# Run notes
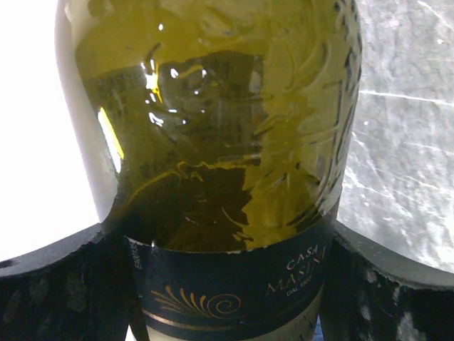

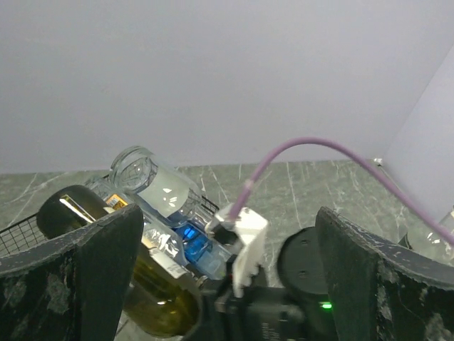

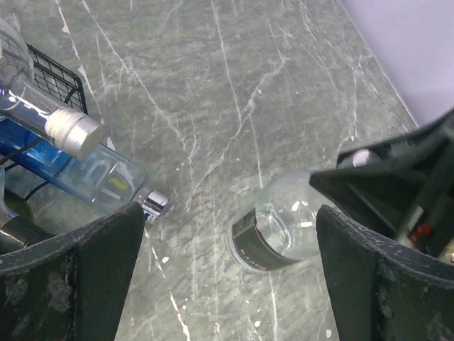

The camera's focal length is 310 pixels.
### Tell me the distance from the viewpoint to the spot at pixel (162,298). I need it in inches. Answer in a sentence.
Relative to the camera, the spot at pixel (162,298) sits at a depth of 14.3 inches.

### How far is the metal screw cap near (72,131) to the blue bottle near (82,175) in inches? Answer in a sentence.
The vector from the metal screw cap near (72,131) to the blue bottle near (82,175) has a length of 3.8 inches.

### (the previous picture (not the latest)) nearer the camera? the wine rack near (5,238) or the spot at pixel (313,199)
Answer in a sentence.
Of the wine rack near (5,238) and the spot at pixel (313,199), the one in front from the camera's view is the wine rack near (5,238).

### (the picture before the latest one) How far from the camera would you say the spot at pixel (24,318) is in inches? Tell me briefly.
The spot at pixel (24,318) sits 2.7 inches from the camera.

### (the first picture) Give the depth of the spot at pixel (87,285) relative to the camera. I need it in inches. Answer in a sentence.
Judging by eye, the spot at pixel (87,285) is 3.3 inches from the camera.

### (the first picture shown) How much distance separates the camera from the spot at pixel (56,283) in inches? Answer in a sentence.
In camera coordinates, the spot at pixel (56,283) has a depth of 2.8 inches.

